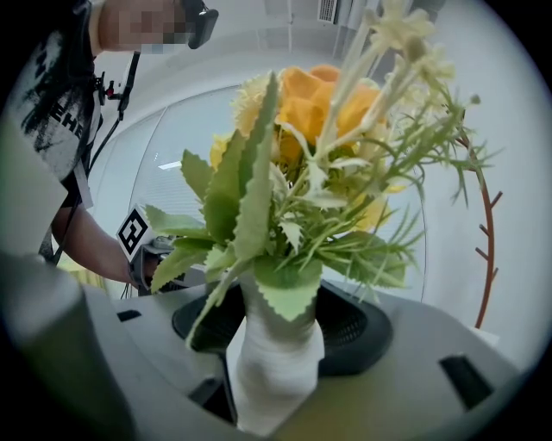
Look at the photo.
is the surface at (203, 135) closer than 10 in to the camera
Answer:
No
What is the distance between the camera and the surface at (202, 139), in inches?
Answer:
Its depth is about 31.6 in.
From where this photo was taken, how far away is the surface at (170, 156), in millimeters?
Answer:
It's about 806 mm away.
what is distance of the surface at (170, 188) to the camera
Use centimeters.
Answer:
I'd estimate 74.5 cm.
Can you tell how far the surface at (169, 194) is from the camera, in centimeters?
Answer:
It's about 73.6 cm away.
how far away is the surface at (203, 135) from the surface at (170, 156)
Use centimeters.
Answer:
Just about 31.9 cm.
